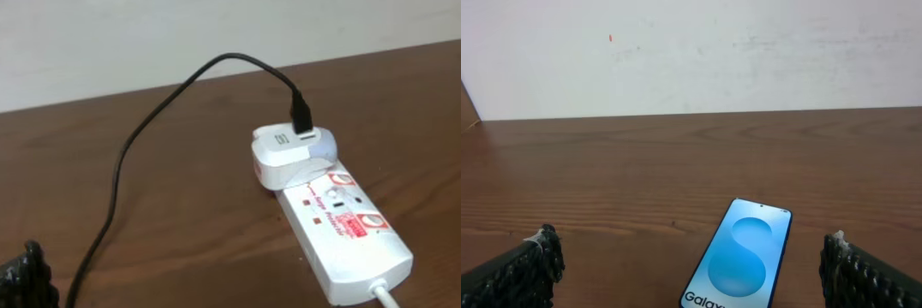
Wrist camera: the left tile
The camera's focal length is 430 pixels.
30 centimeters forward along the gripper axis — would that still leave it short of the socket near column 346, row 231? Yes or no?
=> no
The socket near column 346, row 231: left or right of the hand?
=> right
